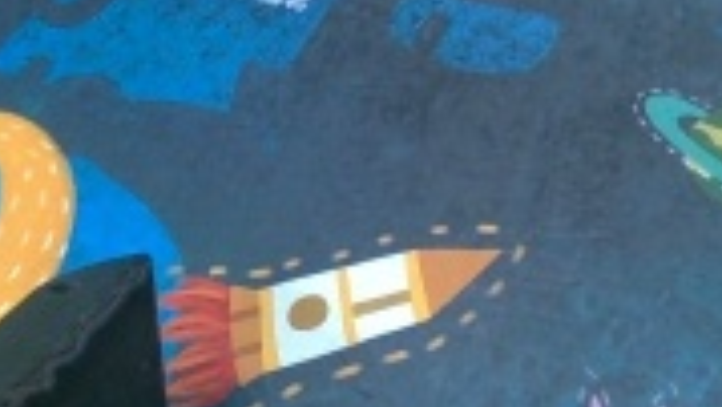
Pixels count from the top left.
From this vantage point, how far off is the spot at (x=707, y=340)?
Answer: 9.8 centimetres
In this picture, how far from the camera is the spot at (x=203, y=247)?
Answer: 11.8 centimetres
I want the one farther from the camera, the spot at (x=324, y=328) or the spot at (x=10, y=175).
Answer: the spot at (x=10, y=175)
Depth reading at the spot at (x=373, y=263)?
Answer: 11.2 centimetres
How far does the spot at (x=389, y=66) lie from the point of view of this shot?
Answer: 12.8 centimetres
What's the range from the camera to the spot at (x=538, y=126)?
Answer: 11.8 centimetres
